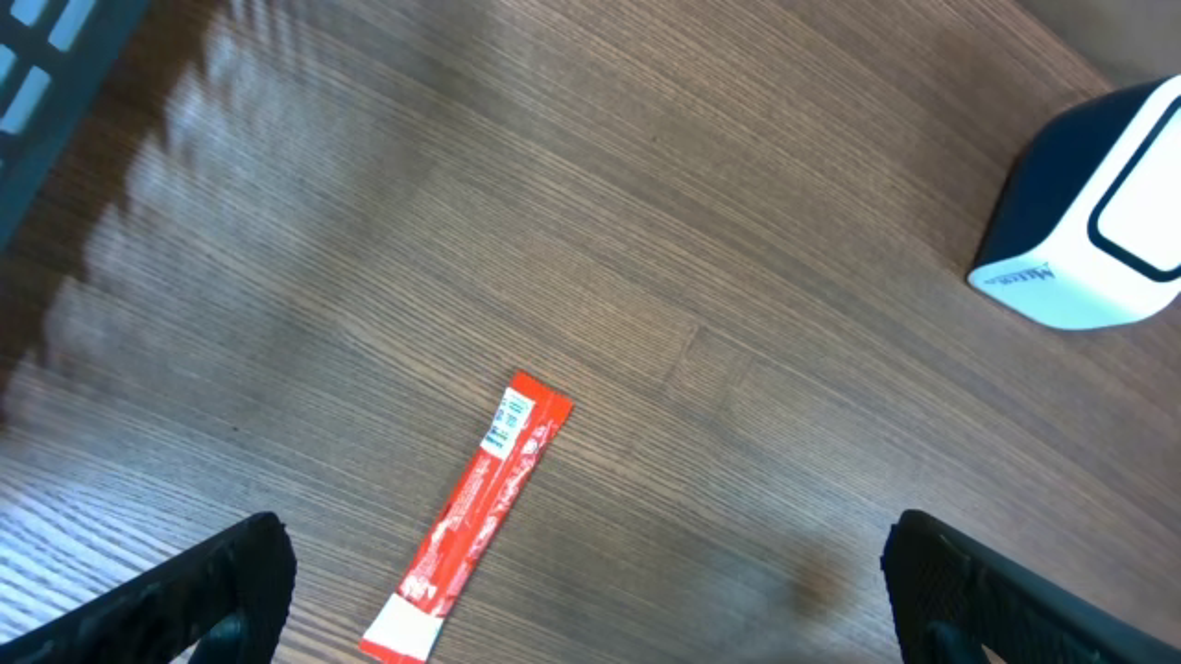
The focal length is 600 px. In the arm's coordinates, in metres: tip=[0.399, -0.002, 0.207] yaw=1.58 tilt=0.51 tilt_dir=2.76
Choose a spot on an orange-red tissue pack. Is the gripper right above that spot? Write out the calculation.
Orange-red tissue pack: at (536, 408)
Spot straight below the gripper: (498, 403)
Gap right in the image ≈ 0.020 m
Gap up in the image ≈ -0.003 m
Image right, in the arm's axes = (cos(yaw), sin(yaw)) = (cos(1.58), sin(1.58)) = (-0.009, 1.000)
Image up, in the arm's axes = (-sin(yaw), cos(yaw)) = (-1.000, -0.009)
Move = gap right × image right + gap up × image up = 0.020 × (-0.009, 1.000) + (-0.003) × (-1.000, -0.009) = (0.003, 0.020) m
New position = tip + move = (0.399, -0.002) + (0.003, 0.020) = (0.402, 0.018) m
Length of the move = √(0.003² + 0.020²) = 0.02022 m
Lined up (within 0.02 m)? 0.02022 ≥ 0.02, so no
